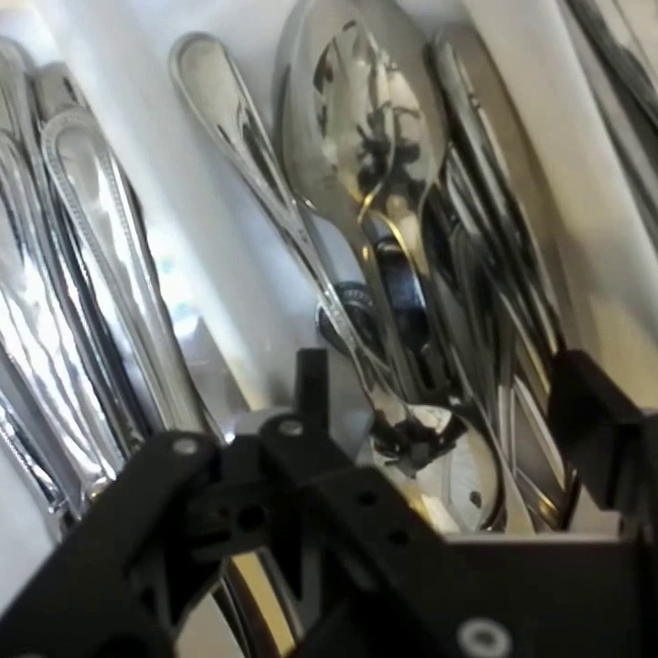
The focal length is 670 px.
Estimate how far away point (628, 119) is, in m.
0.176
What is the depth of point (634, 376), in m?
0.168
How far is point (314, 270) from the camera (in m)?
0.186
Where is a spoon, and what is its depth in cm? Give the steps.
Location: (410, 423)
Opposite edges: (171, 60), (436, 459)
Span in the image = sqrt((436 - 171)**2 + (459 - 60)**2) = 479 px
True span ~ 13.2 cm
Distance from the camera = focal length * true span / span in the image = 670 * 13.2 / 479 = 18.5 cm
